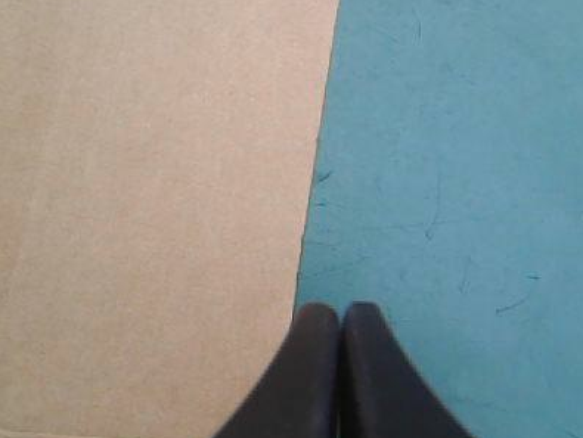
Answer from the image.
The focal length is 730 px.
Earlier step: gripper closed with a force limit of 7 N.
Q: What's the depth to the board near (x=80, y=140)?
A: approximately 28.1 cm
Q: Give me the direct distance from the spot at pixel (x=427, y=93) to the board near (x=80, y=140).
A: approximately 13.6 cm
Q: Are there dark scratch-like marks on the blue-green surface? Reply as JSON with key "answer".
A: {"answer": "yes"}
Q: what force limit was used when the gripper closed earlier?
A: The force limit was 7 N.
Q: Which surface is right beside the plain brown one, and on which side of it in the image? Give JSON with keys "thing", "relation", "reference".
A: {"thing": "blue-green surface", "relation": "to the right of", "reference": "brown surface"}
Q: Would you say the spot at pixel (x=444, y=235) is behind the spot at pixel (x=306, y=350), depth-wise, from the camera's view?
A: yes
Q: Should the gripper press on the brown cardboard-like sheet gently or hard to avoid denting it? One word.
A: Gently
